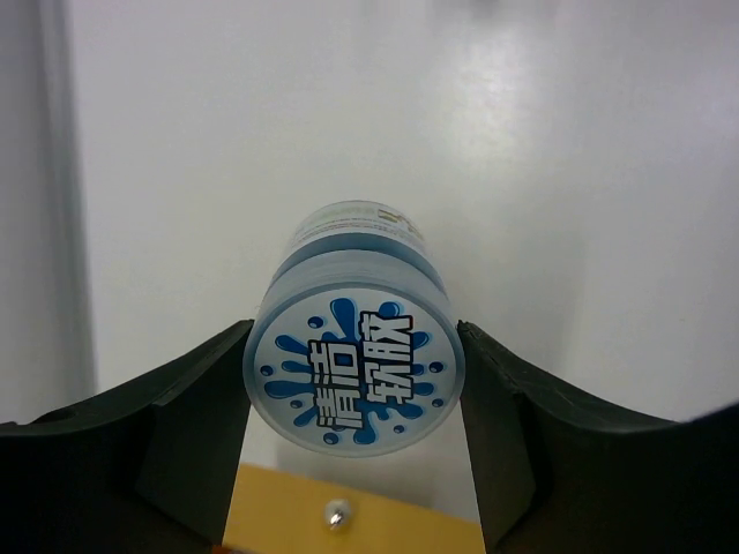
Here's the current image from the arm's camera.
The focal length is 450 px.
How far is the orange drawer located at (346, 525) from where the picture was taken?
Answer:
0.323 meters
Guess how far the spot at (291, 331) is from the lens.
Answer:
0.124 meters
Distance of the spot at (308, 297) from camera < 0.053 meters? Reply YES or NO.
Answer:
NO
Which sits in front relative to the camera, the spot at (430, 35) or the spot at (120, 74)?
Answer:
The spot at (430, 35)
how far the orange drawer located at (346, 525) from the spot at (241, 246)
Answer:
0.270 meters
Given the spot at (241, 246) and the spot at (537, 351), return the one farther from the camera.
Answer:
The spot at (241, 246)
